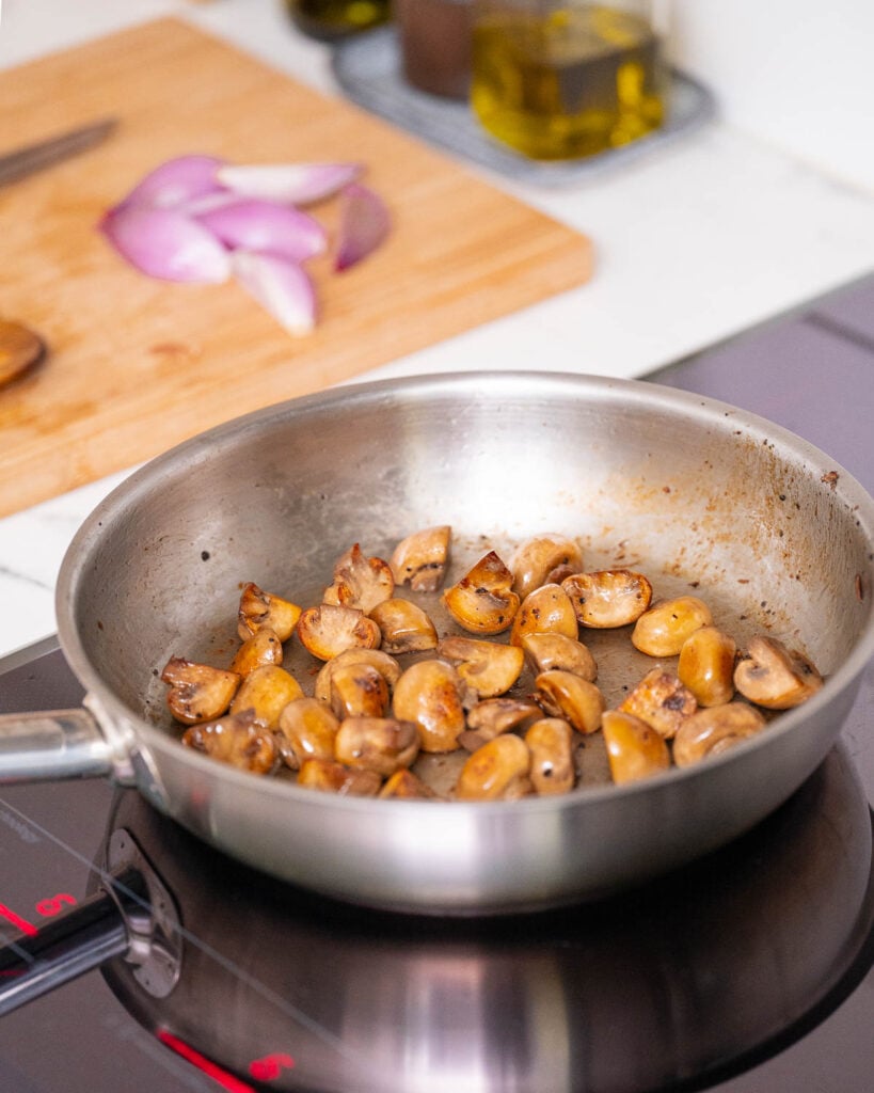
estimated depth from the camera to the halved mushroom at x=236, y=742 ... 29.0in
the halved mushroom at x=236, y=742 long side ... 1.2in
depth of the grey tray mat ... 43.8in
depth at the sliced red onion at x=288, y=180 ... 41.0in
